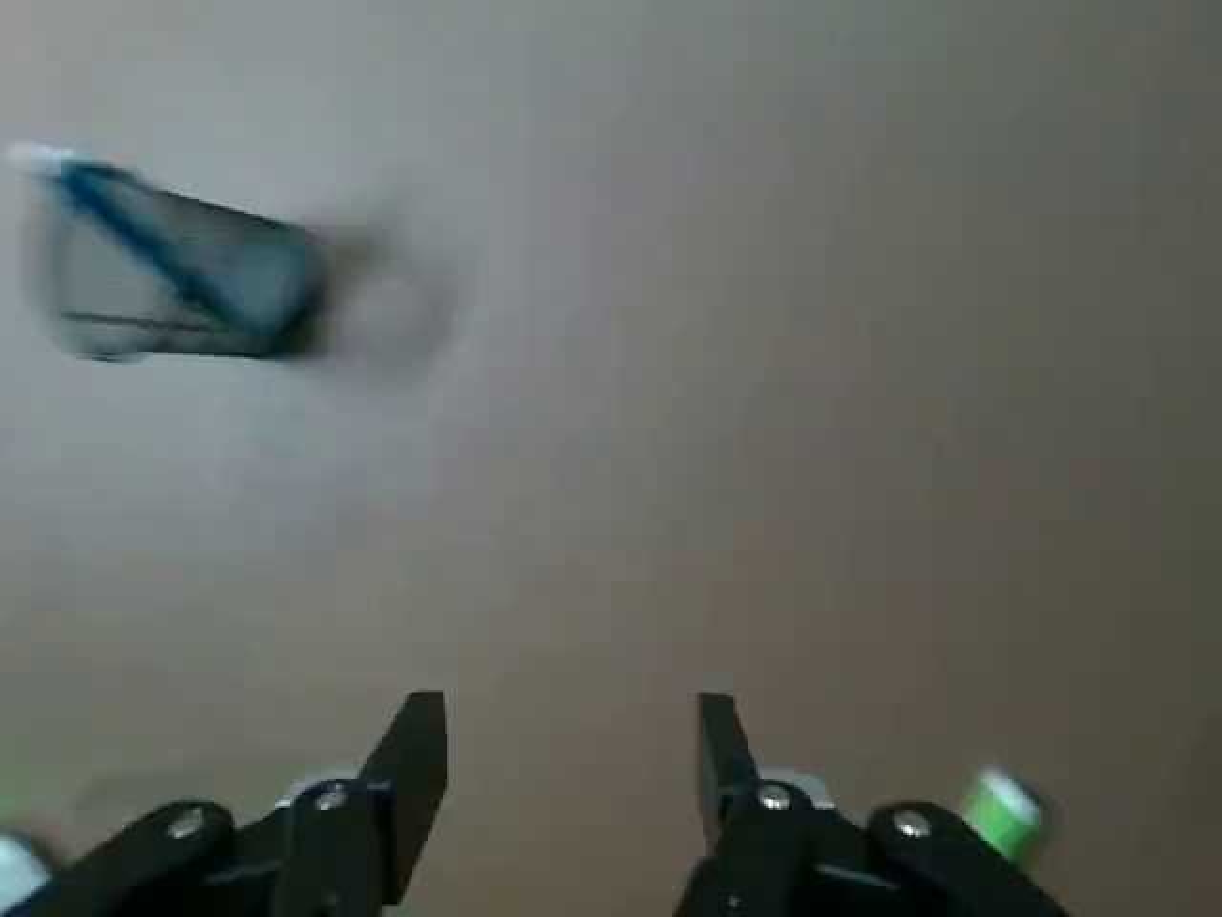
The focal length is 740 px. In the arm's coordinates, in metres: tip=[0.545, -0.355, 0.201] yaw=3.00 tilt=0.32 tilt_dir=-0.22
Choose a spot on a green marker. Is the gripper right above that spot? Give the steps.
Green marker: at (999, 810)
Spot straight below the gripper: (733, 542)
Error right in the picture ~ 0.116 m
Error up in the picture ~ -0.112 m
Picture right, in the arm's axes = (cos(yaw), sin(yaw)) = (cos(3.00), sin(3.00)) = (-0.990, 0.141)
Picture up, in the arm's axes = (-sin(yaw), cos(yaw)) = (-0.141, -0.990)
Move = error right * picture right + error up * picture up = 0.116 * (-0.990, 0.141) + (-0.112) * (-0.141, -0.990) = (-0.099, 0.127) m
Goal = tip + move = (0.545, -0.355) + (-0.099, 0.127) = (0.446, -0.228) m
Distance to move = sqrt((-0.099)**2 + 0.127**2) = 0.161 m
Lined up (within 0.02 m)? 0.161 >= 0.02, so no
